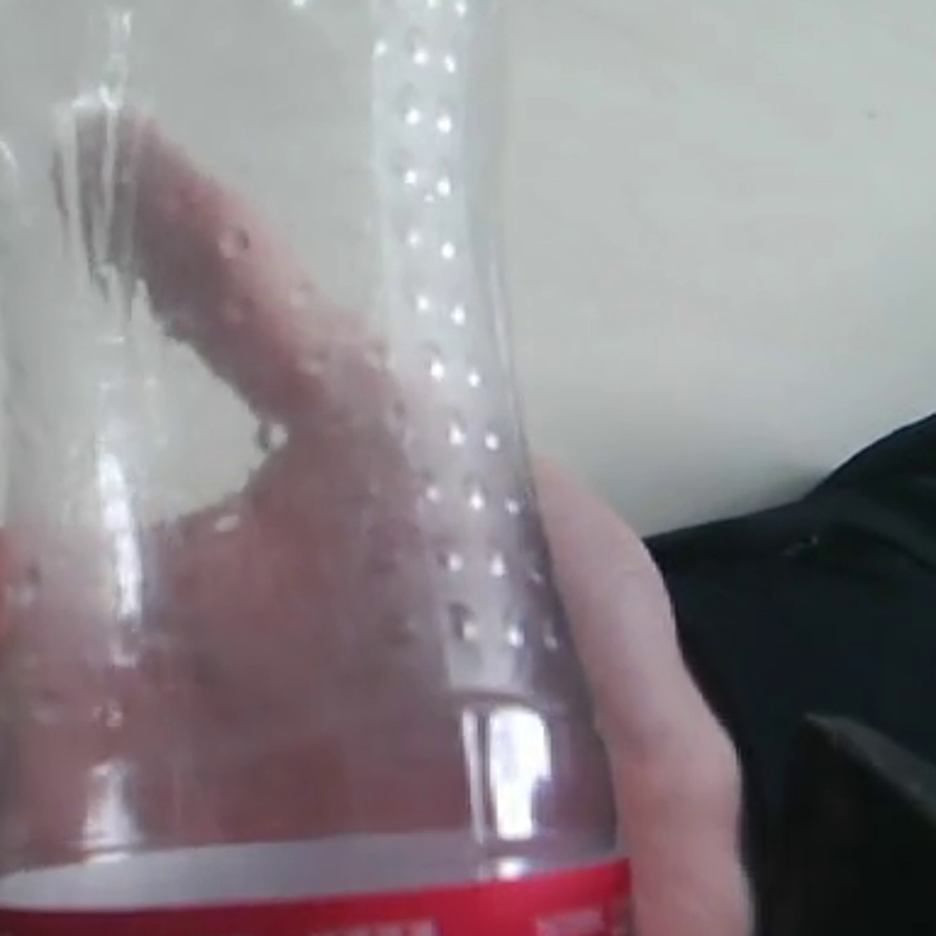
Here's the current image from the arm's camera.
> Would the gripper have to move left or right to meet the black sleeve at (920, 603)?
Should be right.
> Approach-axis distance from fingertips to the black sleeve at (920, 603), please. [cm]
7.1 cm or so.
